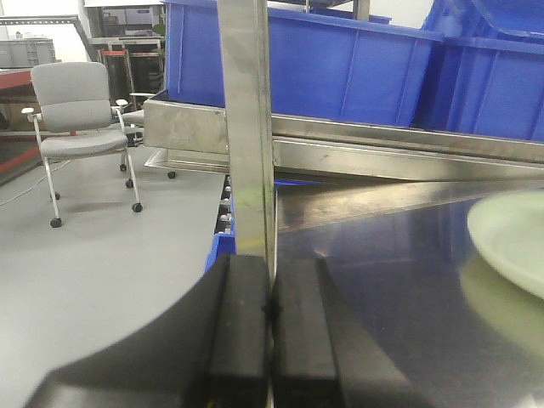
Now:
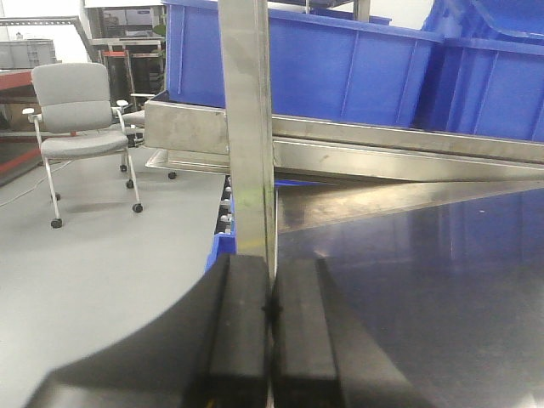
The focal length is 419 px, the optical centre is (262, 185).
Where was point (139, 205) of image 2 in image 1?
[139, 204]
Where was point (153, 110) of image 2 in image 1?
[152, 110]
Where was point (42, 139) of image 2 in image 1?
[42, 139]
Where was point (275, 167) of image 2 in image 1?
[275, 166]
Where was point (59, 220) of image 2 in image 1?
[59, 220]
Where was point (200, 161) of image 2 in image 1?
[199, 161]
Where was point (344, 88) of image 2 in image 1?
[344, 88]
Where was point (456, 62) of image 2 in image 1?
[456, 61]
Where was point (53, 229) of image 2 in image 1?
[53, 228]
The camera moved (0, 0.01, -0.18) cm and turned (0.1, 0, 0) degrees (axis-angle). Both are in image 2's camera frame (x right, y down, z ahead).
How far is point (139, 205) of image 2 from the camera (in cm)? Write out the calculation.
Match in image 1: (139, 204)
Lens distortion: small
Corrected for the turn = (139, 204) rotated by (-0.1, 0, 0) degrees = (139, 205)
Parallax in x = 139 - 139 = 0 px, too small to triangulate
Depth by eye: about 267.1 cm
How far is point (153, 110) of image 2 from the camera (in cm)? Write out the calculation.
Match in image 1: (152, 110)
Lens distortion: small
Corrected for the turn = (152, 110) rotated by (-0.1, 0, 0) degrees = (152, 111)
Parallax in x = 152 - 153 = -1 px, too small to triangulate
Depth by eye: about 62.6 cm
